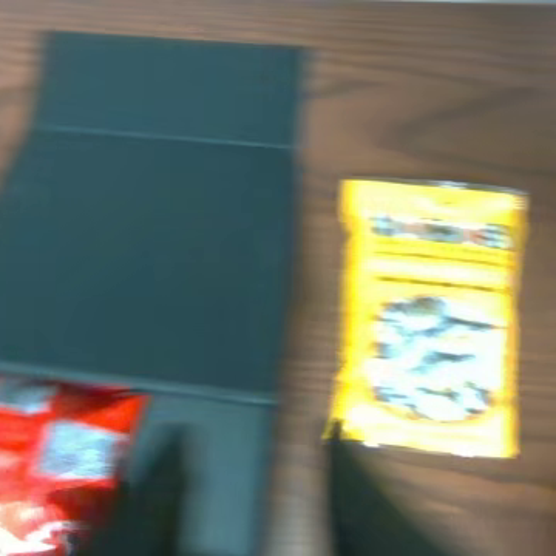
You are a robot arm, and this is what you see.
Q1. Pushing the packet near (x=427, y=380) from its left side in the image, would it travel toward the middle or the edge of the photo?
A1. the edge

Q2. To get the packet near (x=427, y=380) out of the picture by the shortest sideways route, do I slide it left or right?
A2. right

